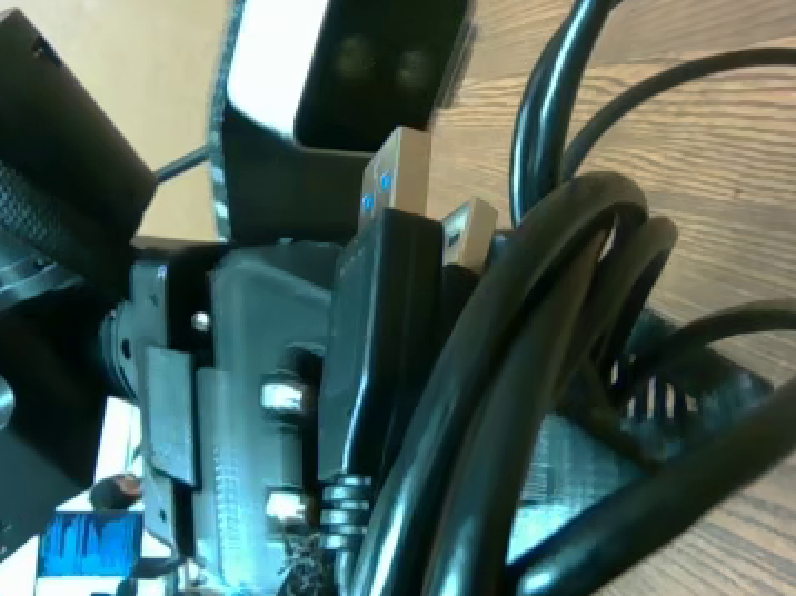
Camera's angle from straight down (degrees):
71 deg
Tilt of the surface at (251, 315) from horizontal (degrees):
48 deg
